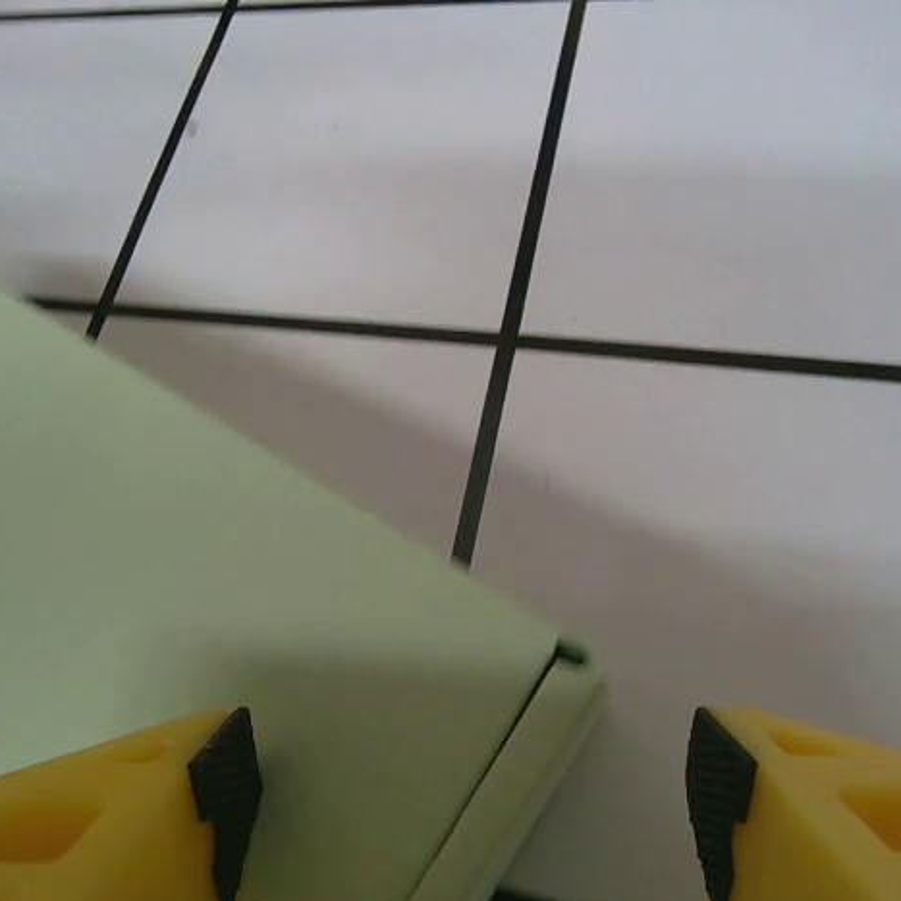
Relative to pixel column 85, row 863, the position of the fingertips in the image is higher.
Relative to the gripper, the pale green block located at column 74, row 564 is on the left.
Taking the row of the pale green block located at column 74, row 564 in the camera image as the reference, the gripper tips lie below it.
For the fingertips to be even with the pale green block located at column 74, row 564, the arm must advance 27 mm.
